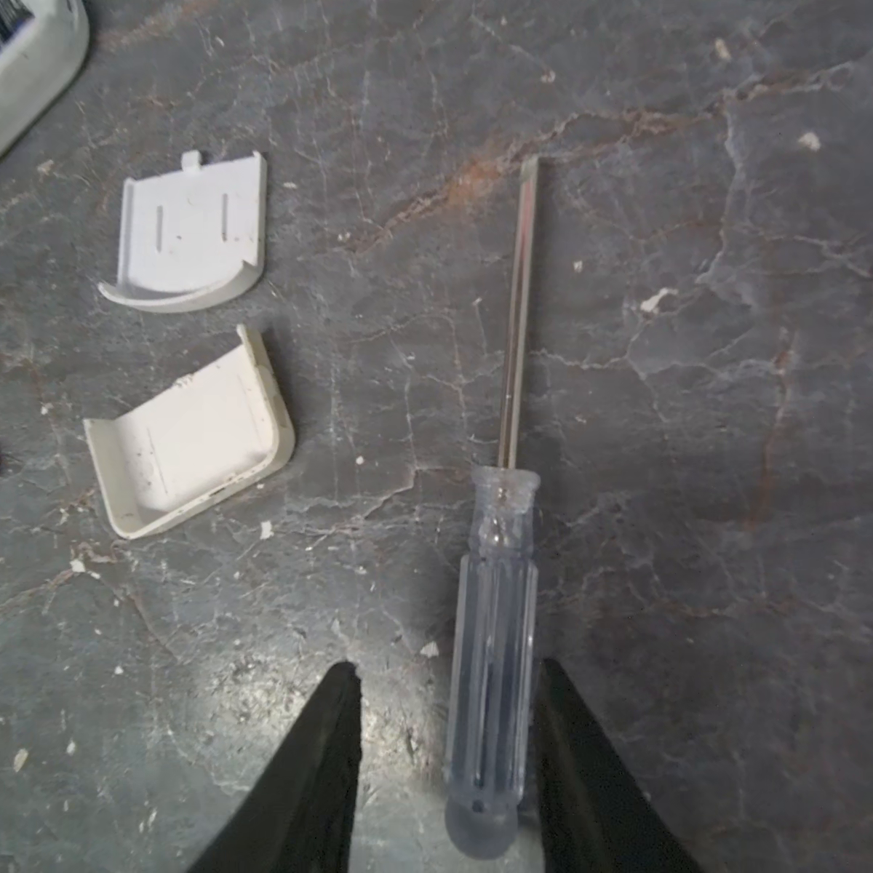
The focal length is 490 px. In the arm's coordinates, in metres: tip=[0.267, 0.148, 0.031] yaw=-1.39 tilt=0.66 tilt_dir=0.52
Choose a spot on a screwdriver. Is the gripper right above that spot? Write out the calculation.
Screwdriver: at (494, 642)
Spot straight below the gripper: (465, 660)
Offset right in the picture ≈ 0.007 m
Offset up in the picture ≈ 0.005 m
Picture right, in the arm's axes = (cos(yaw), sin(yaw)) = (cos(-1.39), sin(-1.39)) = (0.180, -0.984)
Picture up, in the arm's axes = (-sin(yaw), cos(yaw)) = (0.984, 0.180)
Move = offset right × picture right + offset up × picture up = 0.007 × (0.180, -0.984) + 0.005 × (0.984, 0.180) = (0.006, -0.006) m
Target = tip + move = (0.267, 0.148) + (0.006, -0.006) = (0.273, 0.142) m
Distance to move = √(0.006² + (-0.006)²) = 0.008 m
Lined up (within 0.02 m)? 0.008 < 0.02, so yes
